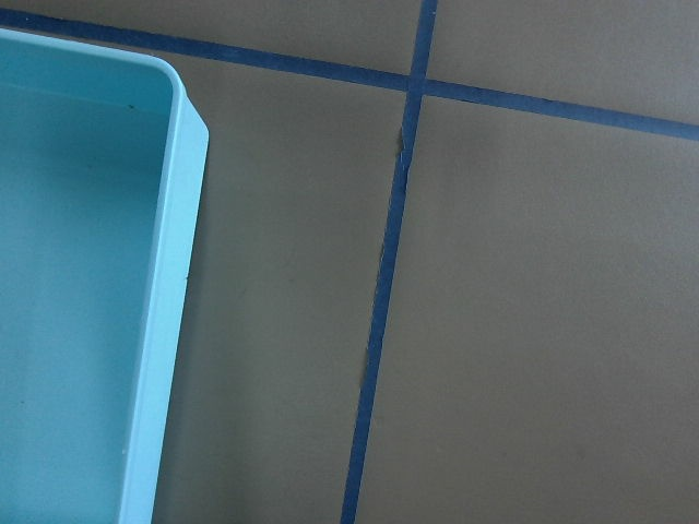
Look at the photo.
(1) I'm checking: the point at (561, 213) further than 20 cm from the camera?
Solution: Yes.
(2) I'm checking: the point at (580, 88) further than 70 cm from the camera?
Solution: No.
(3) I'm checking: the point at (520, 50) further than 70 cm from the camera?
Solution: No.
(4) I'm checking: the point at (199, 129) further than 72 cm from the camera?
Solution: No.
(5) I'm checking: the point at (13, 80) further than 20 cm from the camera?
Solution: Yes.
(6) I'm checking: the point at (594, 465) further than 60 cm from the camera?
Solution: No.
